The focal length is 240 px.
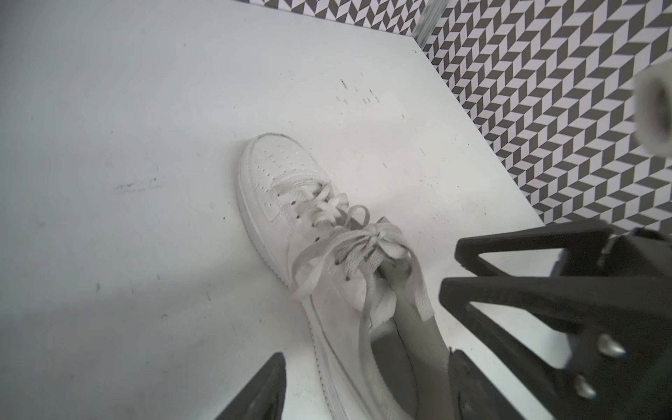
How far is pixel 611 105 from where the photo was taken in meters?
0.44

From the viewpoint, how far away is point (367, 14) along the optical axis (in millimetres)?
532

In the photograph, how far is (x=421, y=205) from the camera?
359 mm

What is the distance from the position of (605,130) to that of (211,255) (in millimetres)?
682

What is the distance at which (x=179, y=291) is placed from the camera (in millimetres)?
188

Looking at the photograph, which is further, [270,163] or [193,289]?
[270,163]

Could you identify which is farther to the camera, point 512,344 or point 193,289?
point 193,289

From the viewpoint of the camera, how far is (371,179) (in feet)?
1.11

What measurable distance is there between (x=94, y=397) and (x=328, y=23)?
60.6cm

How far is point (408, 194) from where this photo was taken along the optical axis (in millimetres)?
358

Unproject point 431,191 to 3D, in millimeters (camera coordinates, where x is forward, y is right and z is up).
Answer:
(385, 131, 45)

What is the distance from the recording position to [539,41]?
487 mm

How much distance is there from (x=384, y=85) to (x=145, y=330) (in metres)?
0.49

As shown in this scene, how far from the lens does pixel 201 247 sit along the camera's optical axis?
0.21 metres

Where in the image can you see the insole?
(393, 368)

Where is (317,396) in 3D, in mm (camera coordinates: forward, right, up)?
(198, -29, -138)

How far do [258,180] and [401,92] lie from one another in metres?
0.38

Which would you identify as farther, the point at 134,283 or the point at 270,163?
the point at 270,163
